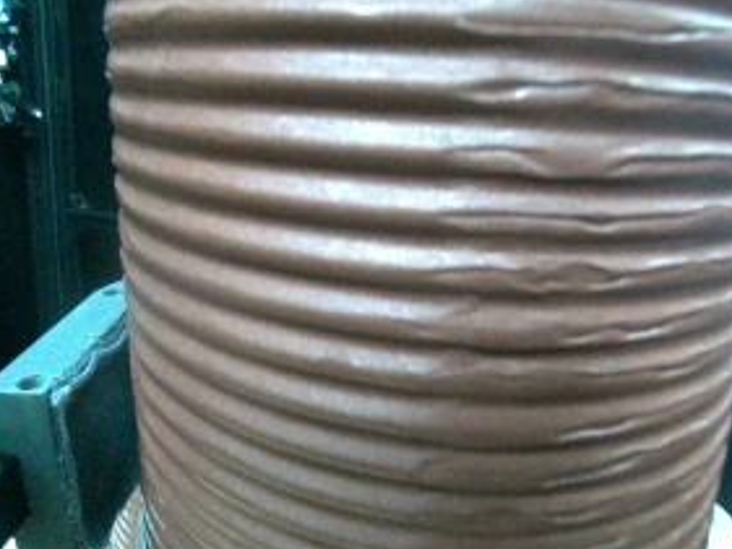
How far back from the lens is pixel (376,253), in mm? 46 mm.
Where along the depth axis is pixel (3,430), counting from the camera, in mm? 63 mm.
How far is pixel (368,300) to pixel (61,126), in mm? 1339 mm.
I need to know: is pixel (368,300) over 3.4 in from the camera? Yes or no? No.
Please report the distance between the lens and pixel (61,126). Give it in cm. 117.8 cm.
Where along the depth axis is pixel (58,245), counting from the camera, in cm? 123.8 cm.
